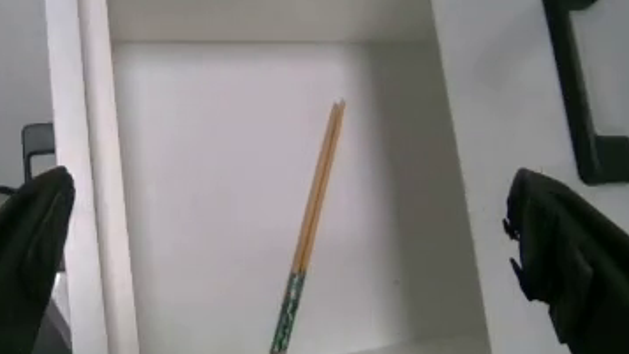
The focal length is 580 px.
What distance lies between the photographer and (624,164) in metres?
0.244

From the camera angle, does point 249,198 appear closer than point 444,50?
No

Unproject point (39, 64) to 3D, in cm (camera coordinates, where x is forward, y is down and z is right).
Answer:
(79.1, -16.3, -39.8)

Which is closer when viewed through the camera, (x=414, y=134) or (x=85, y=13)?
(x=85, y=13)

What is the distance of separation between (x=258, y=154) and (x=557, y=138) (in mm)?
265

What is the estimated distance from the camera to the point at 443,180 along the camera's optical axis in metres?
0.539

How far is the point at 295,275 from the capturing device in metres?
0.481

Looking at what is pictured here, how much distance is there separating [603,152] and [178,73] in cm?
34.2

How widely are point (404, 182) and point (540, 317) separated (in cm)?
23.8

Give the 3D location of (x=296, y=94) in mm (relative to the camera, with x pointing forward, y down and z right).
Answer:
(513, -73, -18)

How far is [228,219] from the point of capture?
474 millimetres

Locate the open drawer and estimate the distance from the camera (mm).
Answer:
(92, 236), 272 mm

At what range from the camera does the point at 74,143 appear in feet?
0.909

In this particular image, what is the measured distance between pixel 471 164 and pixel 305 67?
22.1 cm

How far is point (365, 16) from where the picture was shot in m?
0.493

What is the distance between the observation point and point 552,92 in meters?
0.288

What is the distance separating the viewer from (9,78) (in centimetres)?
76.6
